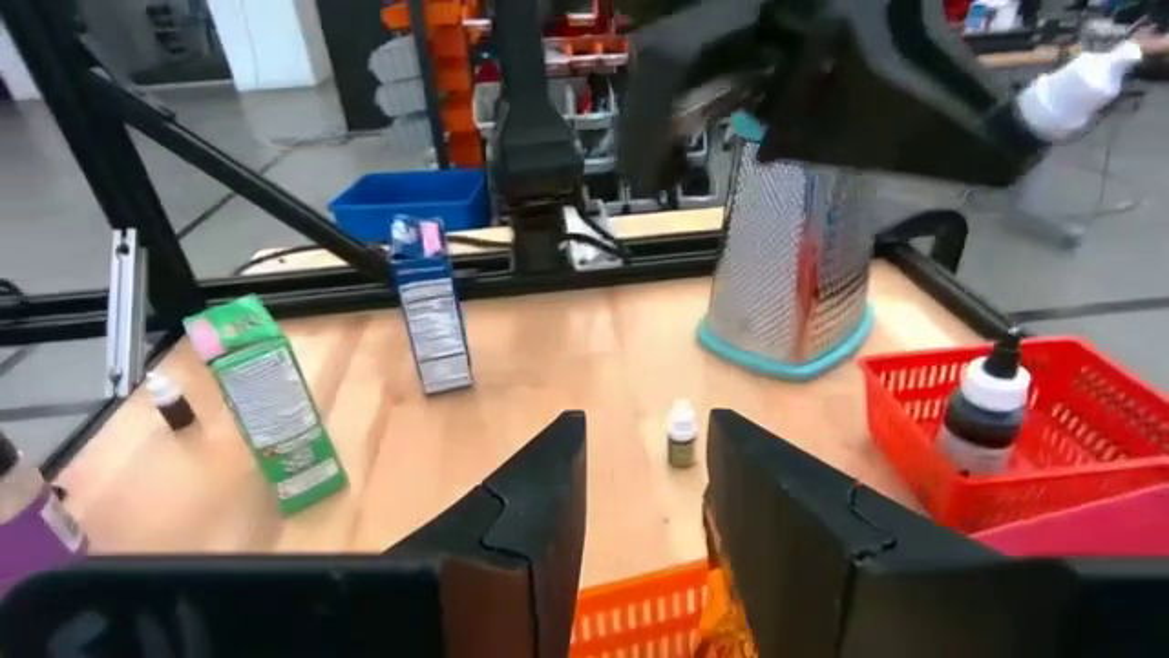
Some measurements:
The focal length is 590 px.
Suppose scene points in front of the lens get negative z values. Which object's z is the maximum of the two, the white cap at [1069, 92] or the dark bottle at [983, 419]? the white cap
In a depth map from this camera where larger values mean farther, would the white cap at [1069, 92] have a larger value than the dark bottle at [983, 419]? no
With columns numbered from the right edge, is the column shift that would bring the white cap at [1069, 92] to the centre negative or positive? positive
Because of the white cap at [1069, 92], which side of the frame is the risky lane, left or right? right
